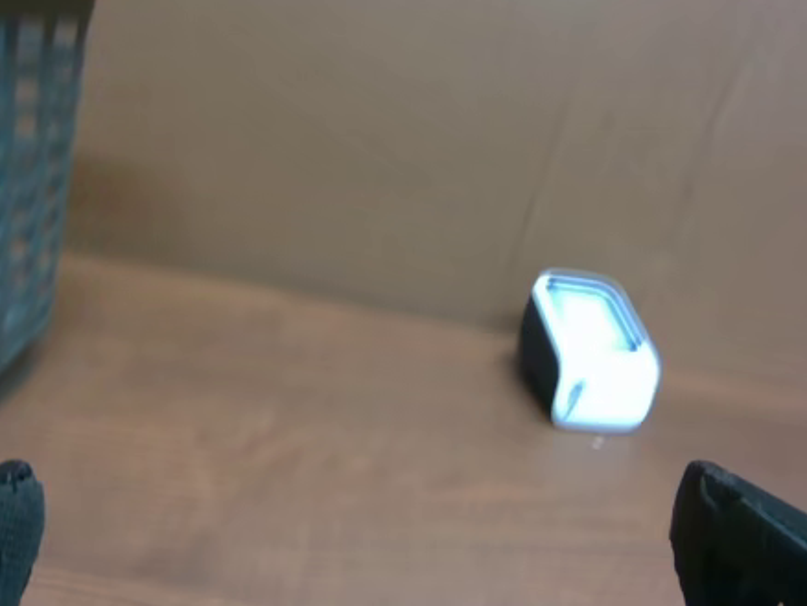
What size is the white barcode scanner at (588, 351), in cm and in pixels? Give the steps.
Real size ≈ 11.4 cm
Edge pixels: (521, 344), (658, 359)
Size in pixels = sqrt((658 - 521)^2 + (359 - 344)^2) = 138 px
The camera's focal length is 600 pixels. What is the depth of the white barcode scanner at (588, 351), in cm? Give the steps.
Distance from the camera = focal length * real size / size in pixels = 600 * 11.4 / 138 = 49.6 cm
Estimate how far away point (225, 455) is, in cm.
39.1
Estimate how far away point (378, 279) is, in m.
0.64
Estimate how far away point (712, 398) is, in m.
0.59
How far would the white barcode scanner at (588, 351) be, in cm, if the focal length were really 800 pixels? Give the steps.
Distance from the camera = focal length * real size / size in pixels = 800 * 11.4 / 138 = 66.1 cm
